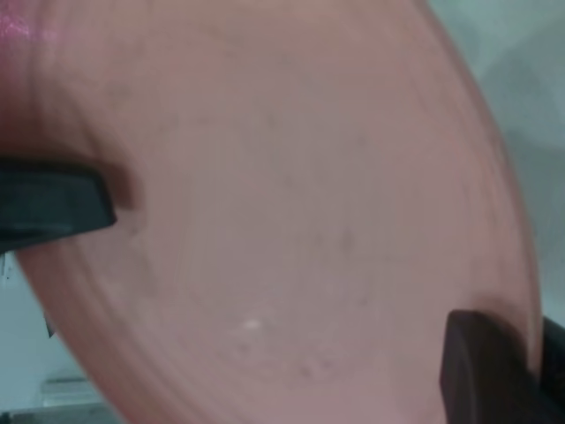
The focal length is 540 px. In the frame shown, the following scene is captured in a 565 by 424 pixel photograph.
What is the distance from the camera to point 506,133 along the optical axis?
0.239 metres

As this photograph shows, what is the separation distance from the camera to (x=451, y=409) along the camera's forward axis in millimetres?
111

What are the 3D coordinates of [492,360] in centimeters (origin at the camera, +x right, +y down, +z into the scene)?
(4.0, 2.7, 10.0)

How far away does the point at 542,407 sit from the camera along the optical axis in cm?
8.8

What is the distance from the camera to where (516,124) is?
234mm

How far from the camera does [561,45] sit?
216 mm

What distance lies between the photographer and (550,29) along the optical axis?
221 millimetres

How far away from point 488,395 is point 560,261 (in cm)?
14.4

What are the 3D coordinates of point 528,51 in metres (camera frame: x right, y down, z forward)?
(0.107, -0.070, 0.230)

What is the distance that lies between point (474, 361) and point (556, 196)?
142 millimetres

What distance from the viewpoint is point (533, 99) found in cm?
22.7

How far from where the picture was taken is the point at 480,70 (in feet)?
0.831

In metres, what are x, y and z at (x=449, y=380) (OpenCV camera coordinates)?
(0.036, 0.034, 0.113)

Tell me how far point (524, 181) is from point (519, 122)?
26 millimetres

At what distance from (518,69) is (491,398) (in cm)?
18.6

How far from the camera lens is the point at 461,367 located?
0.103 metres
